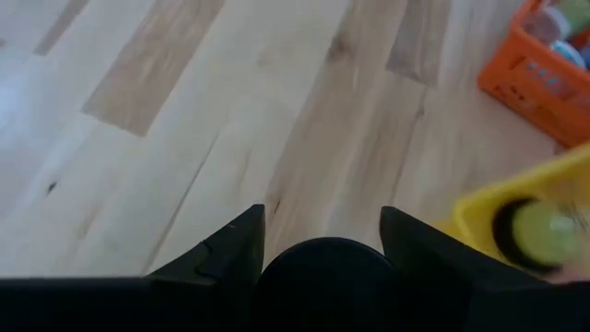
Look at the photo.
[INFO] the yellow basket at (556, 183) distance (gripper tips): 0.16 metres
